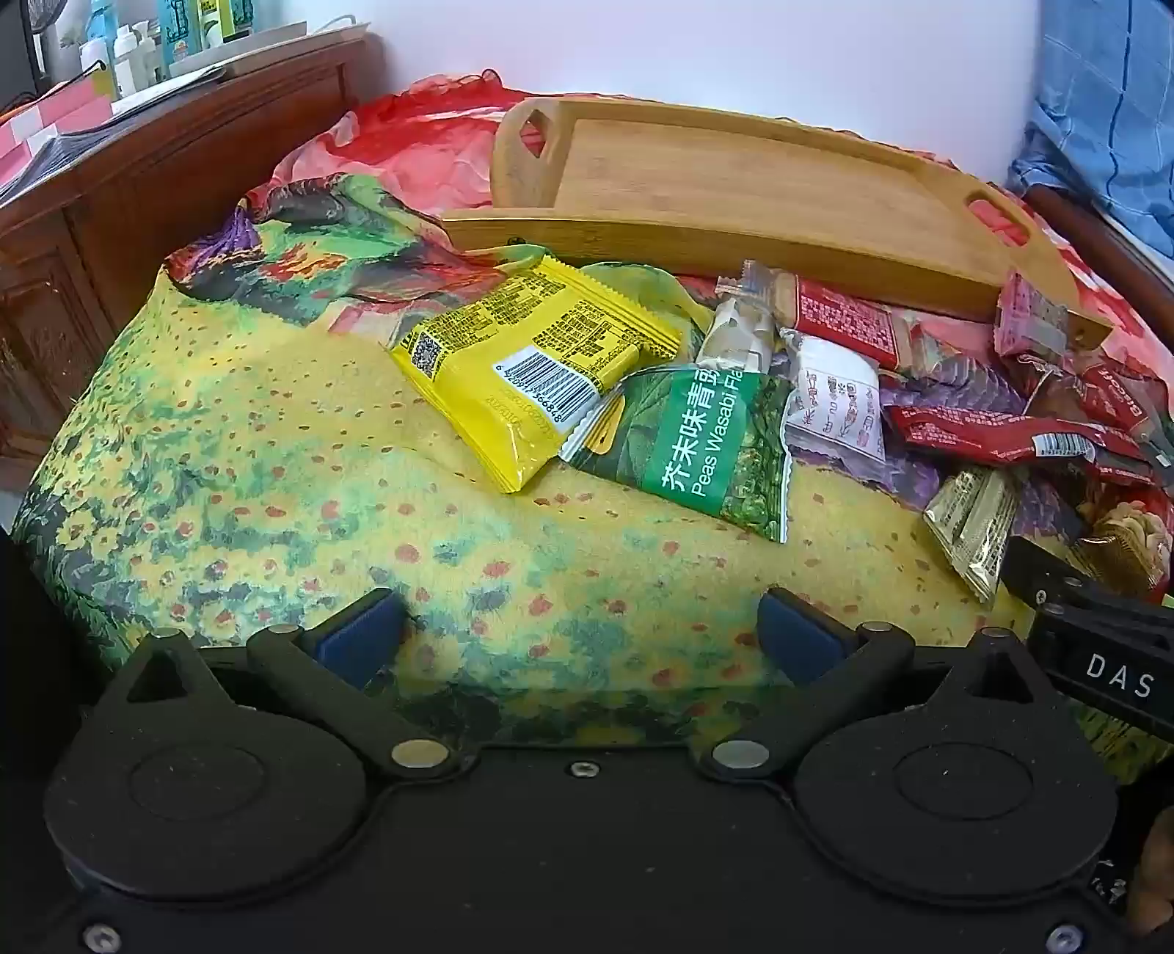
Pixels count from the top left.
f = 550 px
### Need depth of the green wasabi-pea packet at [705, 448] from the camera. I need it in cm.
I'd estimate 15.4 centimetres.

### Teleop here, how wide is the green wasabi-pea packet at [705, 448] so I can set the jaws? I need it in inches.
About 1.6 inches, judging by the image.

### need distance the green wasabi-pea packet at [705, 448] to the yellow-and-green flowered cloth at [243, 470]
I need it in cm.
Around 15.3 centimetres.

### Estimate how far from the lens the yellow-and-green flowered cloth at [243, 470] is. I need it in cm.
It's roughly 16.3 centimetres from the lens.

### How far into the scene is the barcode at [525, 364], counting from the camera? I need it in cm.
17.4 centimetres, roughly.

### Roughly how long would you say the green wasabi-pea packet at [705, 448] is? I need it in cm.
I'd say 6.1 centimetres.

